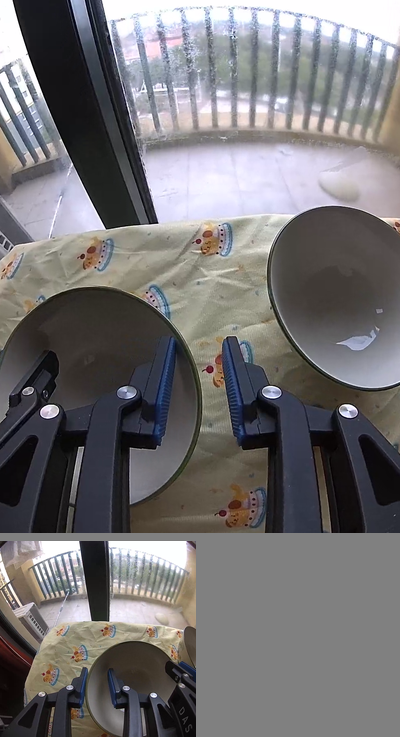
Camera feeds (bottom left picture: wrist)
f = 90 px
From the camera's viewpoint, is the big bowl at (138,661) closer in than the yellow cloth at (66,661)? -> yes
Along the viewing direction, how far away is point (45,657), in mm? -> Somewhere near 176 millimeters.
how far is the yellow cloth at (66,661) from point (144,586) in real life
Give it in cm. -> Estimated: 39.9 centimeters.
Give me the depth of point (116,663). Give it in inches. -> Looks like 4.9 inches.
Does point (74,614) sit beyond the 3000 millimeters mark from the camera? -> no
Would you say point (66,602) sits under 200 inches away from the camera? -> yes
